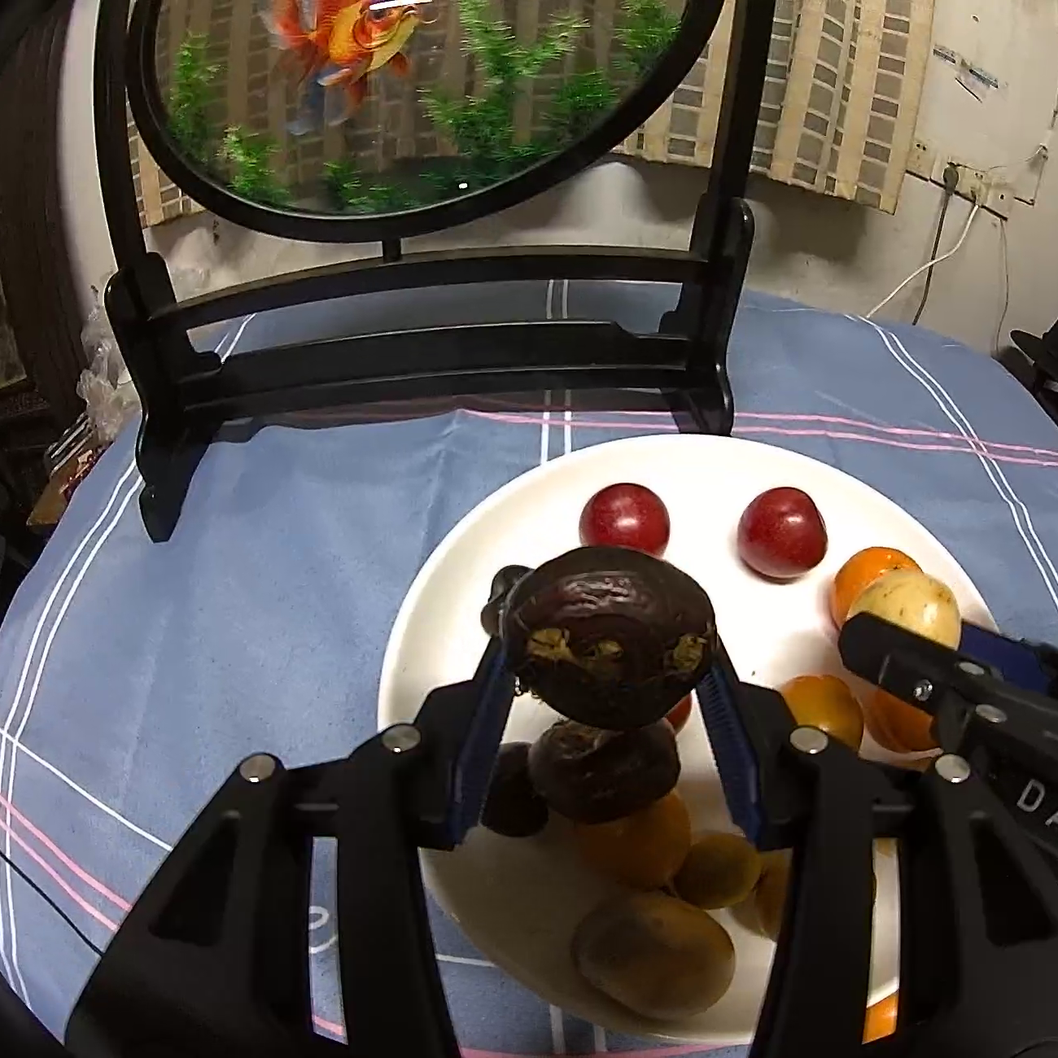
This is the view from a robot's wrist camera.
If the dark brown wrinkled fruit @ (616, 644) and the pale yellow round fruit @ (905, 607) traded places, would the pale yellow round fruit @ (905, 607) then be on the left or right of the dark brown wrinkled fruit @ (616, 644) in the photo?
left

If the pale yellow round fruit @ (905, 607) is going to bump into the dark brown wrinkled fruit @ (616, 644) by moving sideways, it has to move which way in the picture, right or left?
left

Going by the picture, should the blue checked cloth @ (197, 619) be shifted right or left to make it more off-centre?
left

